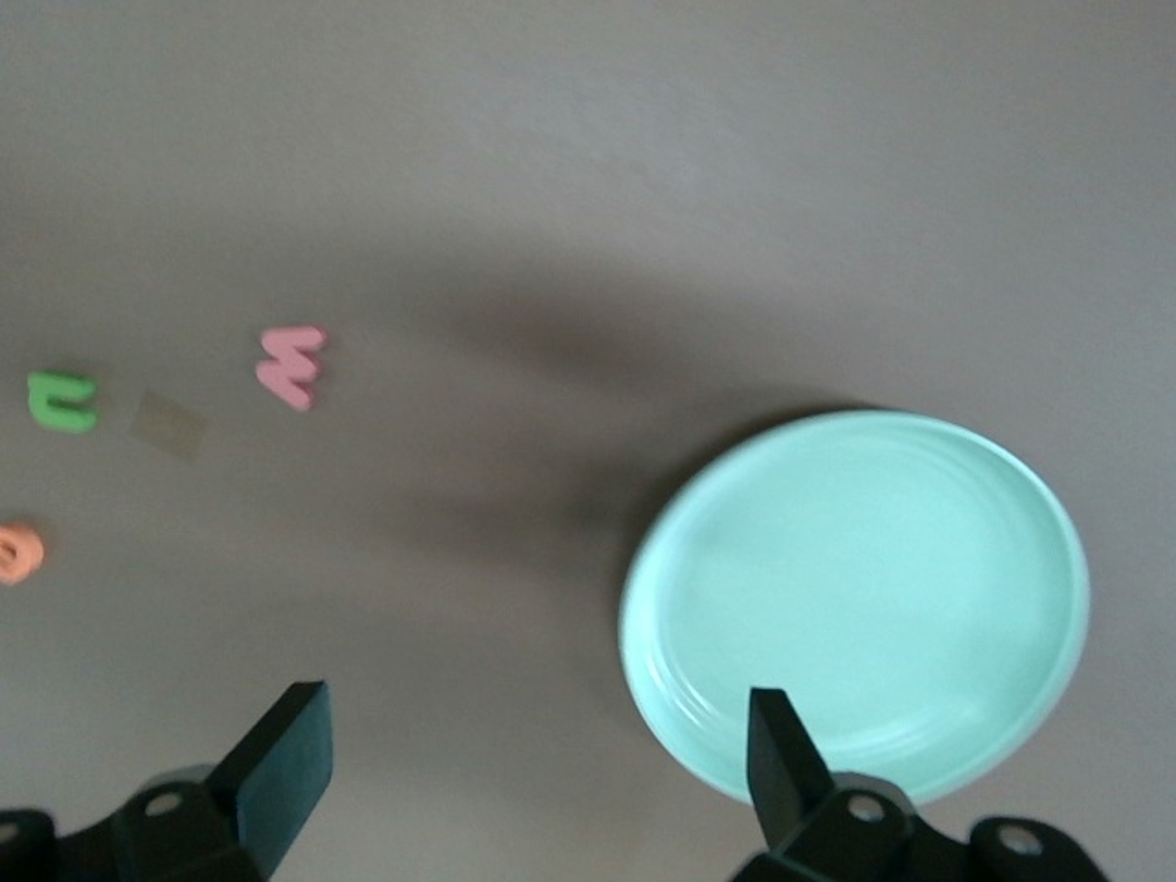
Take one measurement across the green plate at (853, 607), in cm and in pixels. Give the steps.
Real size ≈ 19.8 cm
Edge pixels: (622, 605), (1088, 610)
Apparent size = √((1088 - 622)² + (610 - 605)²) = 466 px
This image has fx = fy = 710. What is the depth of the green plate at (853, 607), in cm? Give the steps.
Depth = focal length · real size / apparent size = 710 · 19.8 / 466 = 30.2 cm
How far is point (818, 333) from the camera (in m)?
0.294
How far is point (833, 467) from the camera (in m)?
0.304
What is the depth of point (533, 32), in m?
0.265
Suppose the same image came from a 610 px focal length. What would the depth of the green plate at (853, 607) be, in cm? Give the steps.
Depth = focal length · real size / apparent size = 610 · 19.8 / 466 = 25.9 cm
